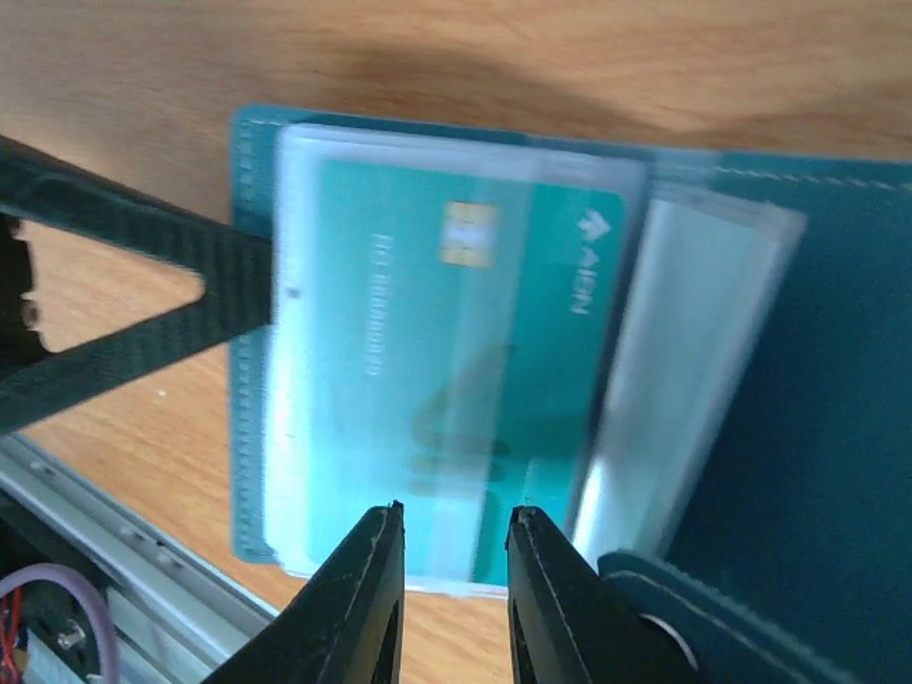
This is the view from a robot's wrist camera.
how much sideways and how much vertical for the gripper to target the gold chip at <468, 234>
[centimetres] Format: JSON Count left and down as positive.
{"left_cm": -0.2, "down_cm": -4.7}
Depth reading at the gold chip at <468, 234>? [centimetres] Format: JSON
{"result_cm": 9.4}
